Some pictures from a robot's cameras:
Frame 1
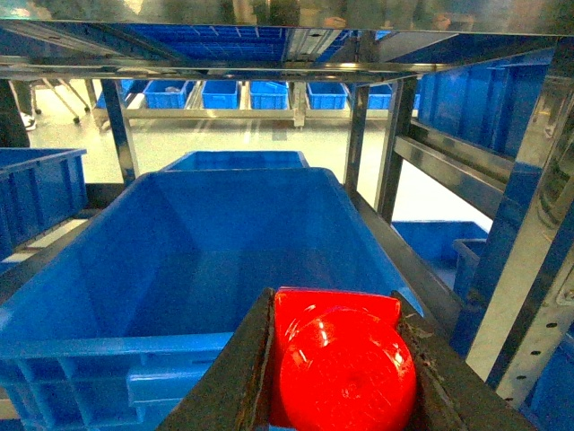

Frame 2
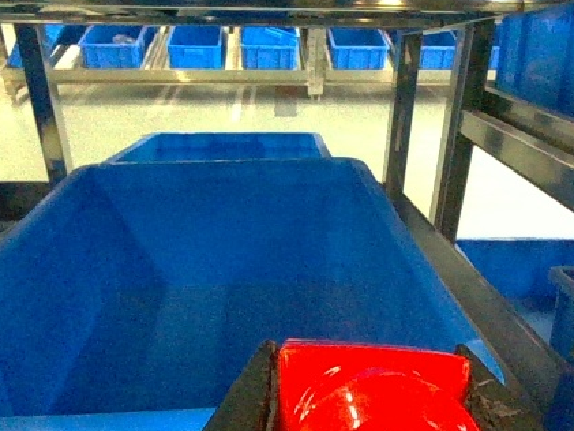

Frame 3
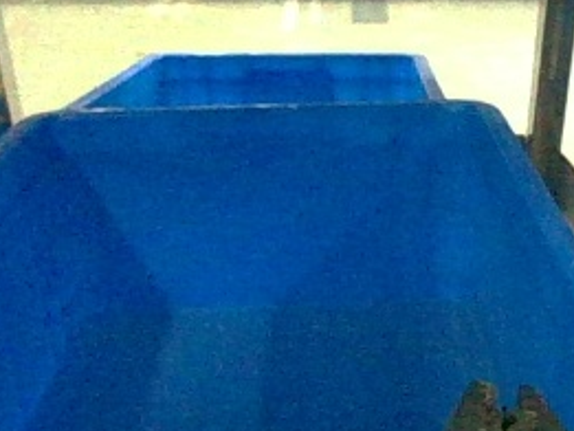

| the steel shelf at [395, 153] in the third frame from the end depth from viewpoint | 1017 mm |
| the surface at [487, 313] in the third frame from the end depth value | 381 mm |
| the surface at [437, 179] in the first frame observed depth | 779 mm |
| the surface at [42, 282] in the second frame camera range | 479 mm |
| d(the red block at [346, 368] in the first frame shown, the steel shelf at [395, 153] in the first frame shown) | 1015 mm |
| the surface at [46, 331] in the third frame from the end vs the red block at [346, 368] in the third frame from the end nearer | The red block at [346, 368] in the third frame from the end |
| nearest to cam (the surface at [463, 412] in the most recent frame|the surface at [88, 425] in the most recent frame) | The surface at [463, 412] in the most recent frame |
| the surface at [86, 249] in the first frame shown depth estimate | 389 mm |
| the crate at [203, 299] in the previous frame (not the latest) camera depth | 669 mm |
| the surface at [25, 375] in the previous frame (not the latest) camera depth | 434 mm |
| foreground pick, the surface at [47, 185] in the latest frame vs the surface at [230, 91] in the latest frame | The surface at [47, 185] in the latest frame |
